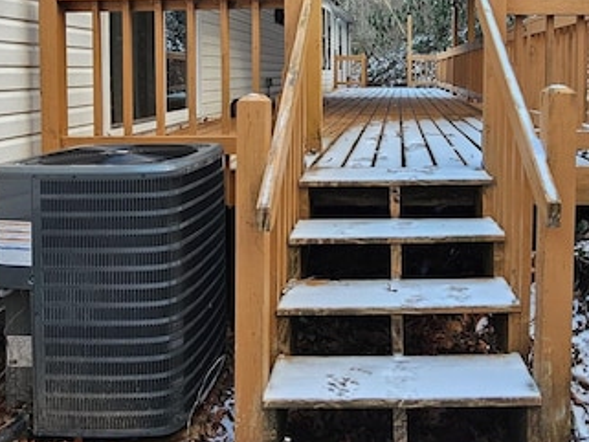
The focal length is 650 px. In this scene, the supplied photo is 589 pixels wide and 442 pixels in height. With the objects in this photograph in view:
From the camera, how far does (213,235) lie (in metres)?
3.44

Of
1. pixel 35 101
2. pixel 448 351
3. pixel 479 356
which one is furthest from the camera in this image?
pixel 35 101

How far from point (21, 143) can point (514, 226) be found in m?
2.88

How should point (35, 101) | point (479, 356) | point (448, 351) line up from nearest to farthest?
point (479, 356), point (448, 351), point (35, 101)

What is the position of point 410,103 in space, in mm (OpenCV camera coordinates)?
(1616, -1640, 8871)

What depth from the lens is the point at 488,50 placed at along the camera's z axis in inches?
131

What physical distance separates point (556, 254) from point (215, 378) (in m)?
1.80

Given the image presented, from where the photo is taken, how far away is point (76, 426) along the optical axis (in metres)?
3.04

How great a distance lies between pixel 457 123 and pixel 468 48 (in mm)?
2586

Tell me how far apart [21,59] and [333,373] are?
264cm

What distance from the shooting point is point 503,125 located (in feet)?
10.3

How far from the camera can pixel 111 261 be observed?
291cm

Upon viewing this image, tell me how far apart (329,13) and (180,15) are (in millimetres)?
8579

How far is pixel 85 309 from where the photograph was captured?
2949 mm

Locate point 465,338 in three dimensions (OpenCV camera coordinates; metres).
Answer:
(0.96, 0.65, 3.65)

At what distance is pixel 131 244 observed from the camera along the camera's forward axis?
9.50 feet

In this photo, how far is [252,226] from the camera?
2532mm

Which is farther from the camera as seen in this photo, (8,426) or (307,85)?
(307,85)

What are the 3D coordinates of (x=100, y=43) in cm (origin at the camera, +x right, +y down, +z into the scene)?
(-115, -108, 401)

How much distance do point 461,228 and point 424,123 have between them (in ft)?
9.40

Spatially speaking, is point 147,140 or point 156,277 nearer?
point 156,277

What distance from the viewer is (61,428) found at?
120 inches

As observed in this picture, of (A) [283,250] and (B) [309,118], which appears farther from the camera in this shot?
(B) [309,118]
